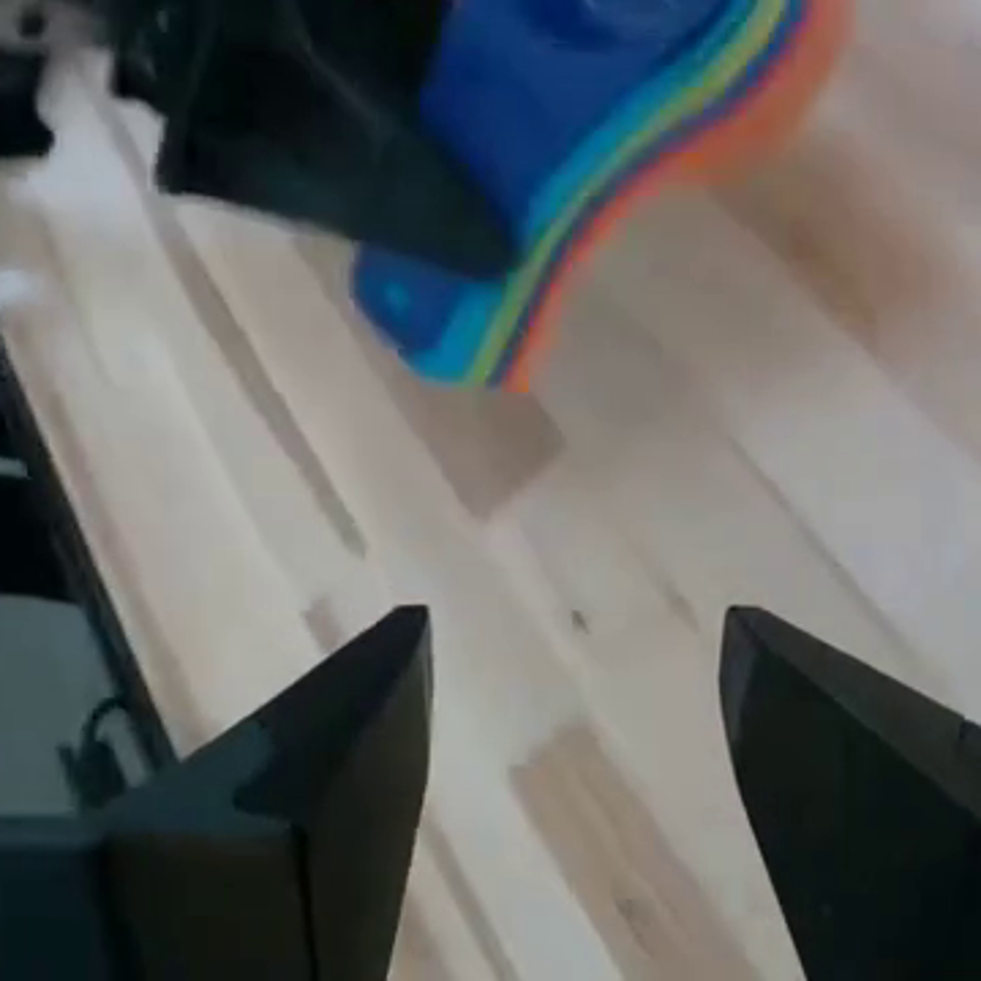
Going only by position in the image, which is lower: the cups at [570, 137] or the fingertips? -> the fingertips
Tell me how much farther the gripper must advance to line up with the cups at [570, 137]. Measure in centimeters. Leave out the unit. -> 10.0
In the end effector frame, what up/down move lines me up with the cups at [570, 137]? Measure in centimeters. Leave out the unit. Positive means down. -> -6.2
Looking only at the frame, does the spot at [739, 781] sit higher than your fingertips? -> no
